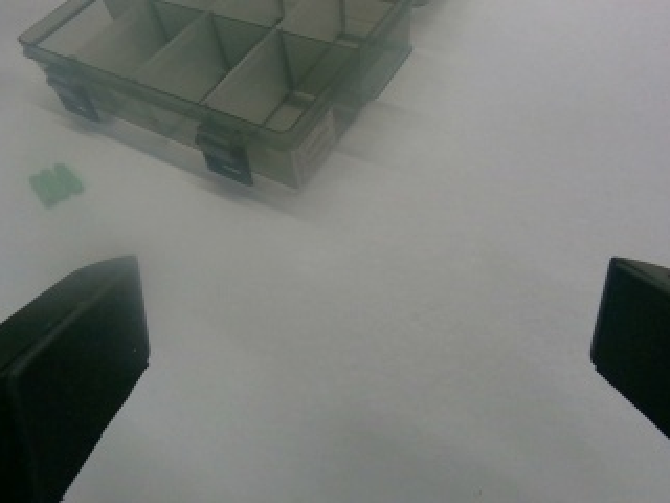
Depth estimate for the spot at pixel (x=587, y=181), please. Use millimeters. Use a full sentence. The range from the camera to the spot at pixel (x=587, y=181) is 219 millimeters.
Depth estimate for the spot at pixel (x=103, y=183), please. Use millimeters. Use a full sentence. The range from the camera to the spot at pixel (x=103, y=183) is 250 millimeters.
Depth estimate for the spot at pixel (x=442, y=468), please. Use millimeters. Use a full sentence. The range from the camera to the spot at pixel (x=442, y=468) is 163 millimeters.
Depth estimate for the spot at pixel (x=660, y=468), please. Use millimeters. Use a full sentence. The range from the camera to the spot at pixel (x=660, y=468) is 157 millimeters.
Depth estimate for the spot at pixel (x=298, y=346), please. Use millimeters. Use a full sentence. The range from the camera to the spot at pixel (x=298, y=346) is 191 millimeters.
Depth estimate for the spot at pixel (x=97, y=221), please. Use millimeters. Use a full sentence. The range from the camera to the spot at pixel (x=97, y=221) is 236 millimeters.
